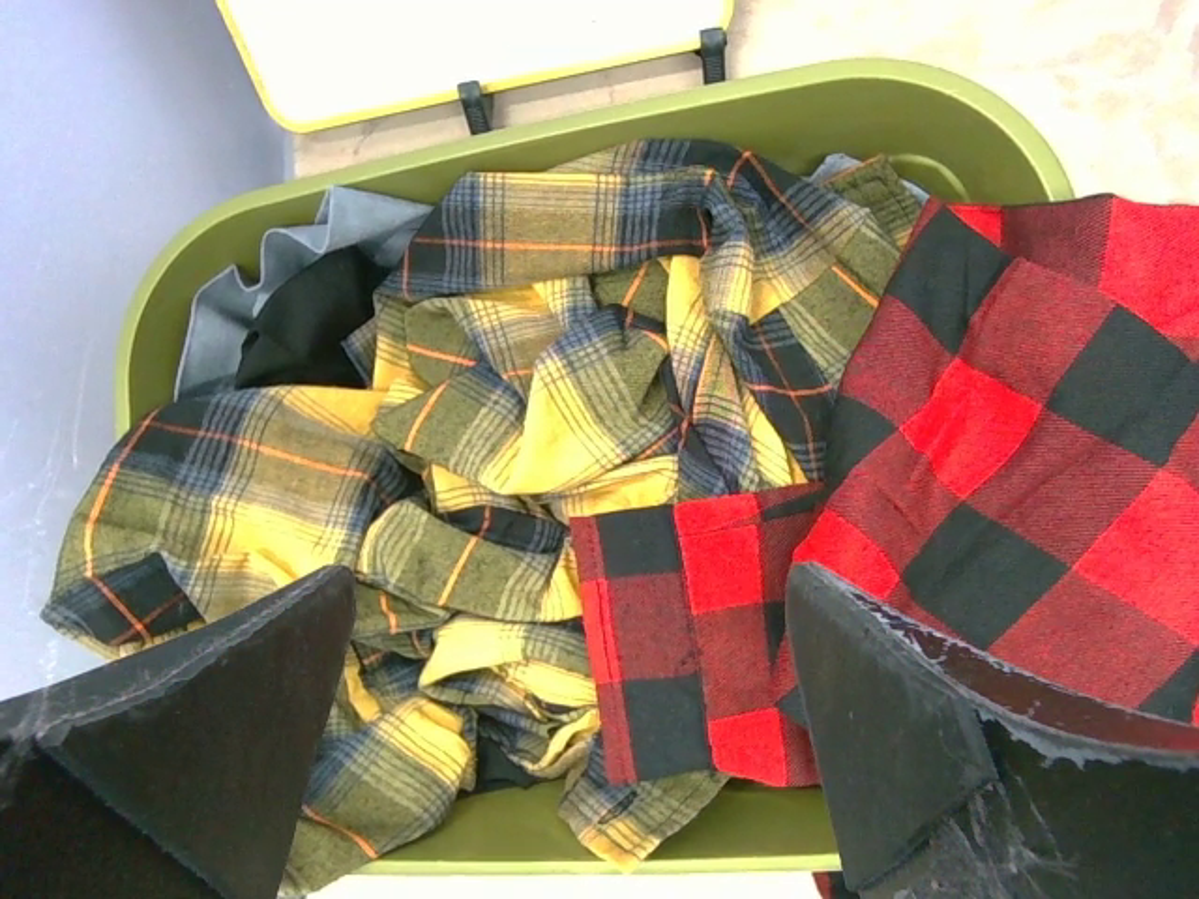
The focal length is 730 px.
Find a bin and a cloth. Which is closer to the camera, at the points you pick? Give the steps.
Bin: pixel (950, 135), depth ≈ 26.4 cm
Cloth: pixel (289, 347), depth ≈ 31.5 cm
Comparison: 26.4 < 31.5
Answer: bin
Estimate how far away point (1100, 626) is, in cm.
21.8
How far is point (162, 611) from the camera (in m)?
0.278
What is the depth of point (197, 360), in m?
0.326
